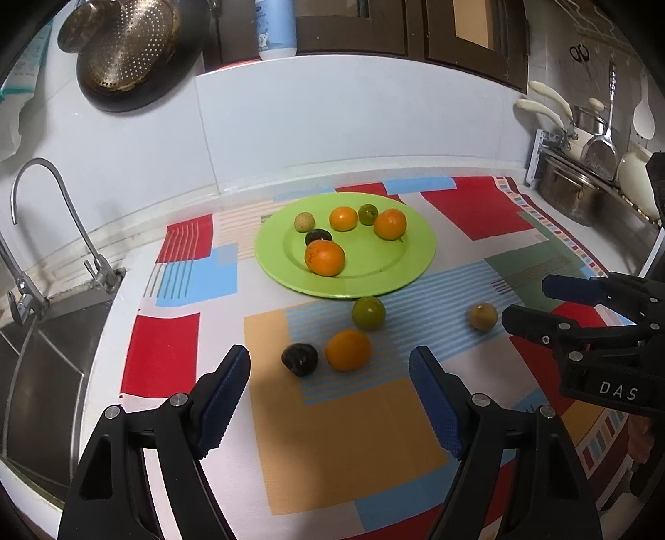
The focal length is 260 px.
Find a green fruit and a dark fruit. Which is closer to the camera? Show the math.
Green fruit: pixel (368, 313), depth ≈ 21.0 cm
Dark fruit: pixel (299, 359), depth ≈ 18.1 cm
Comparison: 18.1 < 21.0
Closer to the camera: dark fruit
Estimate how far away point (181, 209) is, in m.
0.35
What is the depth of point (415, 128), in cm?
37.4
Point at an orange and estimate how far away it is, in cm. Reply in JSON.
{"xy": [348, 350], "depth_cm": 18.0}
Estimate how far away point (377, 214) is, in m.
0.32
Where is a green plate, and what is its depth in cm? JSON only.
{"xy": [415, 266], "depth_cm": 25.4}
